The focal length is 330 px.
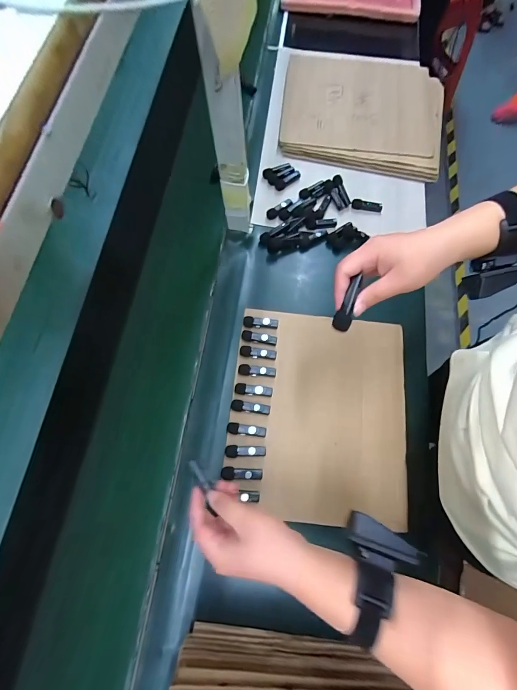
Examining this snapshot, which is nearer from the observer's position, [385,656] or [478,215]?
[385,656]

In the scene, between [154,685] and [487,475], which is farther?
[154,685]

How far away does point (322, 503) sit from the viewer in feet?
1.668

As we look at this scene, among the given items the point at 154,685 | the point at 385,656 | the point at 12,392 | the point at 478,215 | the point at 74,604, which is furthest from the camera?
the point at 74,604

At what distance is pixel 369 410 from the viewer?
56.1 cm

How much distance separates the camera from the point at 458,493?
38.5 cm

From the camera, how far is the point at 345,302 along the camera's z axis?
1.161 ft

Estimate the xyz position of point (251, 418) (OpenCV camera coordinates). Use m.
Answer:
(-0.010, 0.125, 0.549)

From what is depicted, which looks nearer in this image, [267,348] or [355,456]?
[355,456]

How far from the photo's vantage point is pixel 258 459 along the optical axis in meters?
0.525

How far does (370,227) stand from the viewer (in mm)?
825

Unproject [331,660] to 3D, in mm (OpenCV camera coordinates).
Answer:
(93, 399, 399)

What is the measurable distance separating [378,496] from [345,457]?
7.6 cm

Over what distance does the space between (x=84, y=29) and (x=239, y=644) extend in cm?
61.2

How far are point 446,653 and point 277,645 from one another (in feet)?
0.857

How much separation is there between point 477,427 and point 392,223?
606 millimetres

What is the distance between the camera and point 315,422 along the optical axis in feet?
1.817

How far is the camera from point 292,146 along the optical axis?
2.486ft

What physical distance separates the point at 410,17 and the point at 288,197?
690 mm

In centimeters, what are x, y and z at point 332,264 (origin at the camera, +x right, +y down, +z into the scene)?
(15.7, -16.5, 69.0)

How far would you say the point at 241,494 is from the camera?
1.640 ft

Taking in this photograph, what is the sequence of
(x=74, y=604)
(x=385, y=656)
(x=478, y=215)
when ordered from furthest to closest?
(x=74, y=604)
(x=478, y=215)
(x=385, y=656)

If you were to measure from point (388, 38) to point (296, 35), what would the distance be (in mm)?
263
